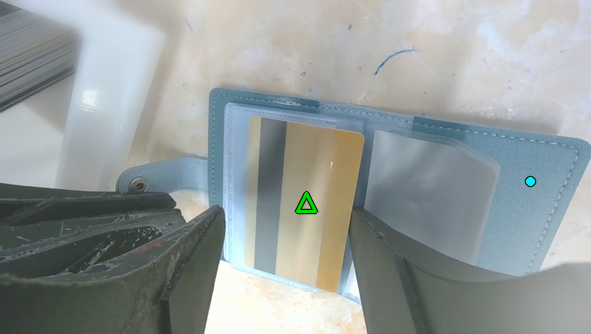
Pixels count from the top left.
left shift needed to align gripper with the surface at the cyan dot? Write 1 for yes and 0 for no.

0

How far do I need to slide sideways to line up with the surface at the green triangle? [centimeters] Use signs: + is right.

+0.9

